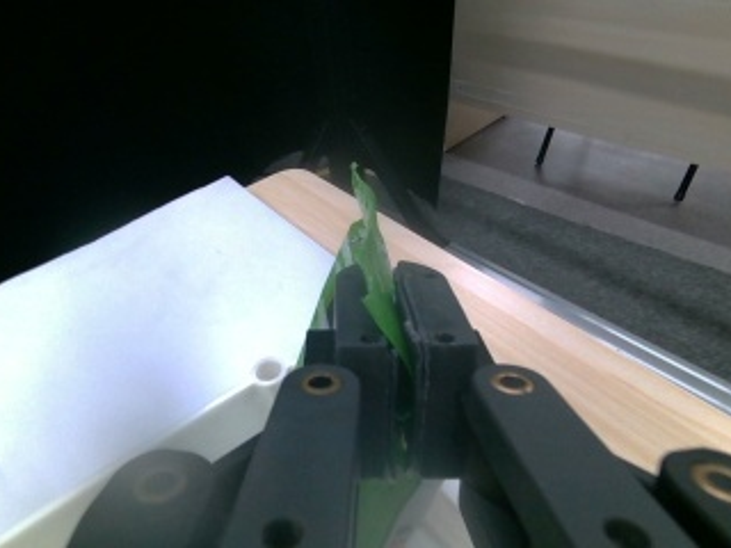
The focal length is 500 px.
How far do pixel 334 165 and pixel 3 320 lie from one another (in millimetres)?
1280

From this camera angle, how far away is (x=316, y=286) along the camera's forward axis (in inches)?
12.42

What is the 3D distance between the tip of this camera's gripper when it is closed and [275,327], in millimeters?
188

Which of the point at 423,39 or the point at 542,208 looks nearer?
the point at 423,39

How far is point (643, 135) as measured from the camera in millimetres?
1224

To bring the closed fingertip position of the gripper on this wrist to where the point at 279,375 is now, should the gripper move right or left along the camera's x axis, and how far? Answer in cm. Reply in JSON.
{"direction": "left", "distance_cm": 4.2}

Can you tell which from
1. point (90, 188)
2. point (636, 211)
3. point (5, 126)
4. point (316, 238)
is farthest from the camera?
point (636, 211)

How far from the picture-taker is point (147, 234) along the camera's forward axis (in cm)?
38.3

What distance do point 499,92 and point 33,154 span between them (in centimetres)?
120.7

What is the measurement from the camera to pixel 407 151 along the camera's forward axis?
1.341 m

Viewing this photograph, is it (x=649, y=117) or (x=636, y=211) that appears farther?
(x=636, y=211)

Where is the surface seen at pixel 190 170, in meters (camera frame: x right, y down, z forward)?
(-0.470, -0.280, 1.312)

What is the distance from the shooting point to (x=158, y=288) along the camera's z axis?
0.329 metres

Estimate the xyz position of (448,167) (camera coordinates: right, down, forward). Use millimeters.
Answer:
(289, -371, 1748)

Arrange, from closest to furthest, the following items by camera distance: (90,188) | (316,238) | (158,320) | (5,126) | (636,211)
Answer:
1. (158,320)
2. (316,238)
3. (5,126)
4. (90,188)
5. (636,211)

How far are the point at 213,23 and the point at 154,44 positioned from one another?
163 millimetres

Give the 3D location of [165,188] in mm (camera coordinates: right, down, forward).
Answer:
(-527, -226, 1283)

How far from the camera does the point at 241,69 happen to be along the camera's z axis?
130.1 centimetres

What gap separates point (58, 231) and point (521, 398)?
1.306 meters

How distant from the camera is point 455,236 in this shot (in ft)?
4.792

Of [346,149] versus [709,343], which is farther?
[346,149]

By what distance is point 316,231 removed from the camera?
15.23 inches

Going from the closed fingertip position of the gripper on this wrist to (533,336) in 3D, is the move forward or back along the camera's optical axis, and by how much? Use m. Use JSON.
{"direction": "forward", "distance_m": 0.176}

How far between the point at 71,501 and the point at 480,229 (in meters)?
1.379

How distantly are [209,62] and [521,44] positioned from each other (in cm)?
81.3

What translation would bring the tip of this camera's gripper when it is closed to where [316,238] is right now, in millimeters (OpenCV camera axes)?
(-41, -33, 266)

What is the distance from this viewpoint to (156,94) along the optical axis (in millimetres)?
1169
